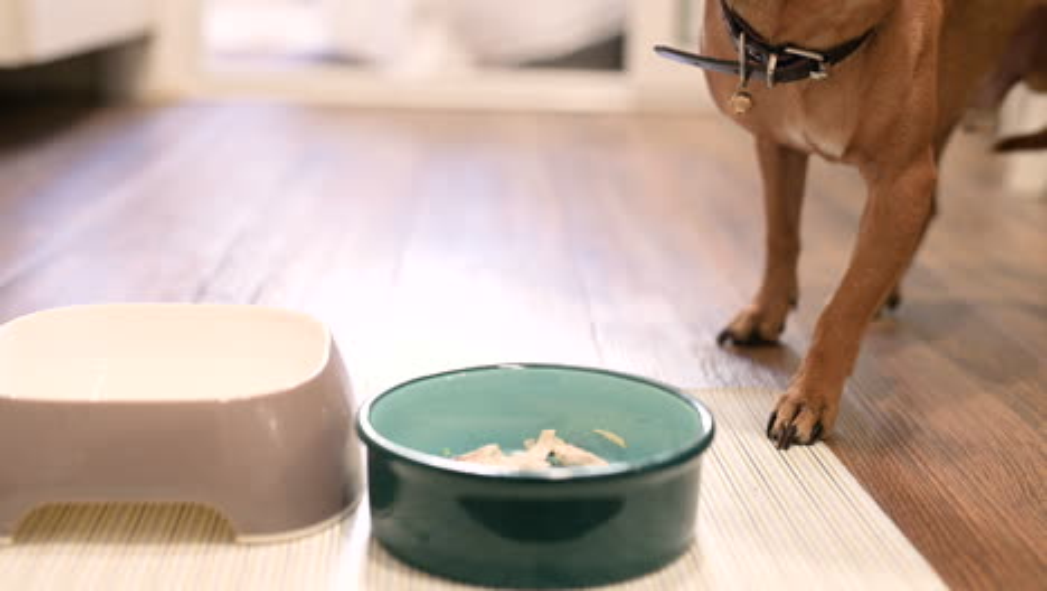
Query: Please estimate the real-world length of the bowl rim at (x=540, y=475), taking its longest visible dimension. No need to be exact. Tell me briefly.
Result: 6 inches end to end.
Query: Camera distance of the bowl rim at (x=540, y=475)? No need to be exact. Answer in a sentence.
Result: It's roughly 32 inches from the lens.
